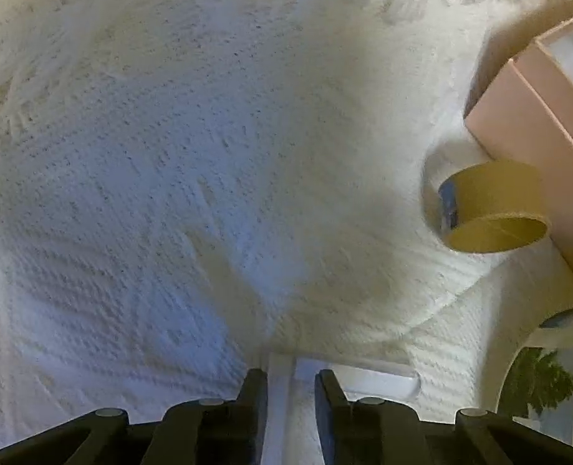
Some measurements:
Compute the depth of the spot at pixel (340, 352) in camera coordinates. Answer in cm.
15.3
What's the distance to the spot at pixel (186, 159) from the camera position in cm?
16.5
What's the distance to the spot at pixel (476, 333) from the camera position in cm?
16.6
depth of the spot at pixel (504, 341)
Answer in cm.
16.7
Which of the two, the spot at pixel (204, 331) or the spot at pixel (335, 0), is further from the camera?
spot at pixel (335, 0)
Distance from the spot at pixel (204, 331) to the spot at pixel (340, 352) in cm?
4.6
